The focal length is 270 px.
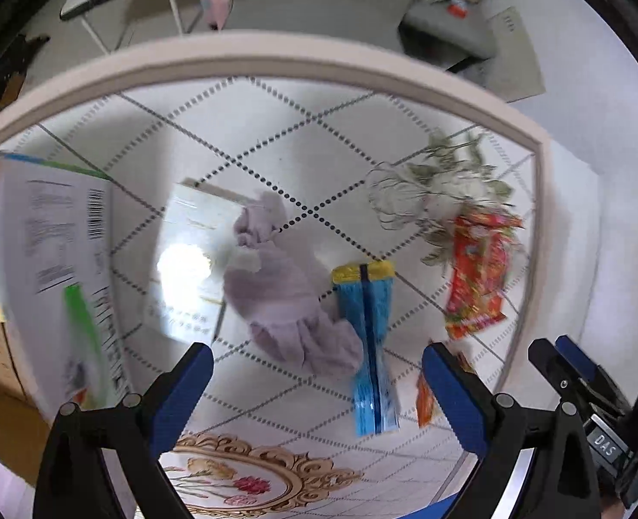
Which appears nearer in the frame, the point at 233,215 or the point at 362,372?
the point at 233,215

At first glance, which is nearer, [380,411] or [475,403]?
[475,403]

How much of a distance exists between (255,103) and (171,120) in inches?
2.34

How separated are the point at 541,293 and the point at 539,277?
26mm

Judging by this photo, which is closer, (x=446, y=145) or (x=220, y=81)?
(x=220, y=81)

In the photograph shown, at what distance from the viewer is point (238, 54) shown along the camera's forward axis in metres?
0.141

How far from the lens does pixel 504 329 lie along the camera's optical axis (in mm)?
241

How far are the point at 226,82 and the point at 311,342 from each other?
0.180 m

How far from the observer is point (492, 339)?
0.780 feet

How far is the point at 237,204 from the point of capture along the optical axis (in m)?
0.160

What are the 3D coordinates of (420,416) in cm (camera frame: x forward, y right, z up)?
(22.6, 10.7, -16.3)

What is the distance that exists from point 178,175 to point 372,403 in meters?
0.227

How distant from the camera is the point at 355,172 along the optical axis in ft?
0.574

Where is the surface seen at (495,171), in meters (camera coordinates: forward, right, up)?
(0.202, 0.169, 0.086)

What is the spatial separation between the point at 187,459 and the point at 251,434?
0.087 m

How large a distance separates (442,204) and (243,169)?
15.2 centimetres

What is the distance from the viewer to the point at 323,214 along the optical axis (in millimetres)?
175

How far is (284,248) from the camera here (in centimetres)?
17.3

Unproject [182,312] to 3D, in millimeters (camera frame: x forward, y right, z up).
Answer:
(163, -95, -36)

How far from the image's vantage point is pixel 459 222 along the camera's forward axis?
18.6cm

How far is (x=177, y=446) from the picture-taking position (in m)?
0.182

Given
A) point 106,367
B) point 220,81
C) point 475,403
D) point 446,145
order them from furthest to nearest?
point 446,145
point 220,81
point 106,367
point 475,403

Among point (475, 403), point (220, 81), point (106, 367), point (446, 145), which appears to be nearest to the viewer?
point (475, 403)
